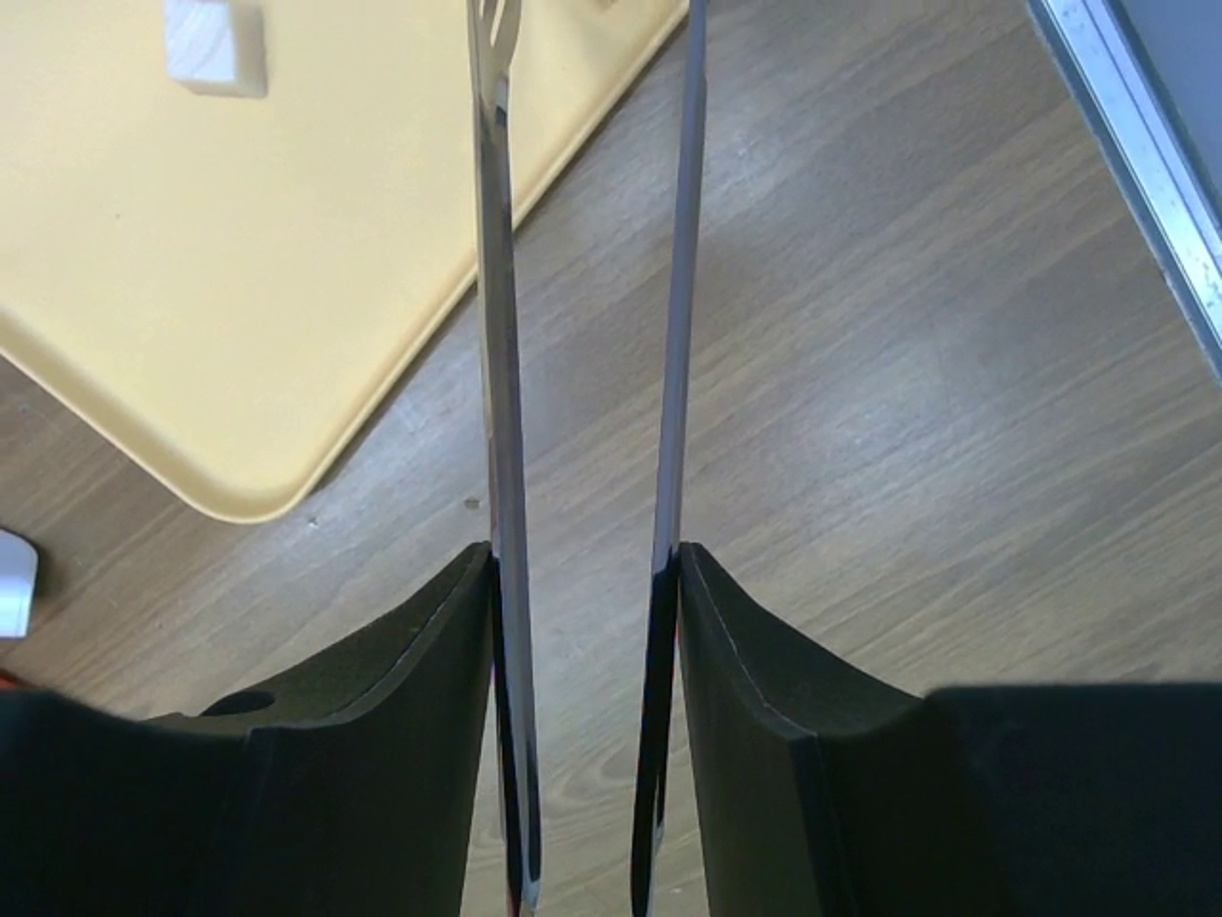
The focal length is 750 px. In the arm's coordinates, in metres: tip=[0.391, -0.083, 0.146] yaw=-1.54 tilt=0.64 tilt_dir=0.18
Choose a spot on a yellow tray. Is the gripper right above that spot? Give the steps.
Yellow tray: at (226, 268)
Going straight down, the gripper lands at: (637, 432)
Error right in the image: about -0.150 m
Error up in the image: about 0.061 m
Image right, in the arm's axes = (cos(yaw), sin(yaw)) = (cos(-1.54), sin(-1.54)) = (0.031, -1.000)
Image up, in the arm's axes = (-sin(yaw), cos(yaw)) = (1.000, 0.031)
Move = error right * image right + error up * image up = -0.150 * (0.031, -1.000) + 0.061 * (1.000, 0.031) = (0.056, 0.152) m
Target = tip + move = (0.391, -0.083) + (0.056, 0.152) = (0.447, 0.069) m
Distance to move = sqrt(0.056^2 + 0.152^2) = 0.162 m
Lined up (within 0.02 m)? 0.162 >= 0.02, so no
